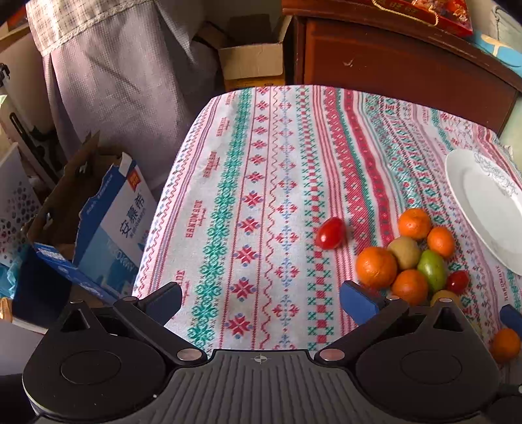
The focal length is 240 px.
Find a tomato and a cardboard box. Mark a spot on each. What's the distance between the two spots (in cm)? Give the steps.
Tomato: at (330, 236), depth ≈ 18.4 cm
Cardboard box: at (100, 208), depth ≈ 33.0 cm
Offset across the image ≈ 31.6 cm
Depth offset = 33.0 − 18.4 = 14.6 cm
Total distance = √(offset across the image² + depth offset²) = √(31.6² + 14.6²) = 34.8 cm
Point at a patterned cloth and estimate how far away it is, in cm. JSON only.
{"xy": [267, 164], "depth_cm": 25.3}
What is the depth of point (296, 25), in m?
0.256
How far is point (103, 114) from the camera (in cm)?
36.1
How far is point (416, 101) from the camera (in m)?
0.308
